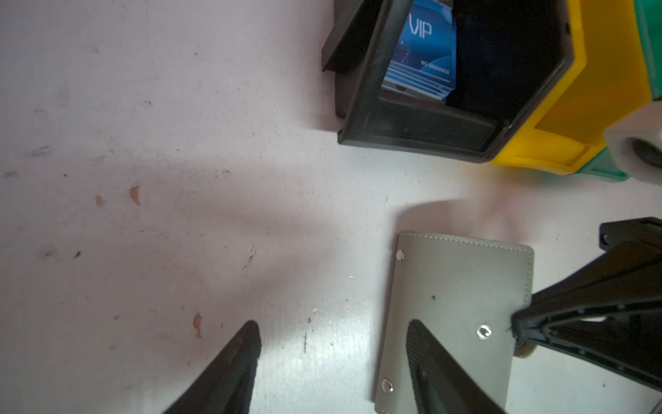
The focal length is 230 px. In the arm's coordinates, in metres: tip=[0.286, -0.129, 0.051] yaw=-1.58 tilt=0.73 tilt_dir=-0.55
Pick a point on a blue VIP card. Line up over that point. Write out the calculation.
Blue VIP card: pixel (422, 53)
Going straight down, the gripper lands at: (300, 310)
Error right in the image ≈ 0.080 m
Error up in the image ≈ 0.159 m
Image right, in the arm's axes = (cos(yaw), sin(yaw)) = (cos(-1.58), sin(-1.58)) = (-0.009, -1.000)
Image up, in the arm's axes = (-sin(yaw), cos(yaw)) = (1.000, -0.009)
Move = error right × image right + error up × image up = 0.080 × (-0.009, -1.000) + 0.159 × (1.000, -0.009) = (0.158, -0.081) m
Goal = tip + move = (0.286, -0.129) + (0.158, -0.081) = (0.444, -0.210) m
Distance to move = √(0.158² + (-0.081)²) = 0.178 m
Lined up to begin with (within 0.02 m)? 0.178 ≥ 0.02, so no
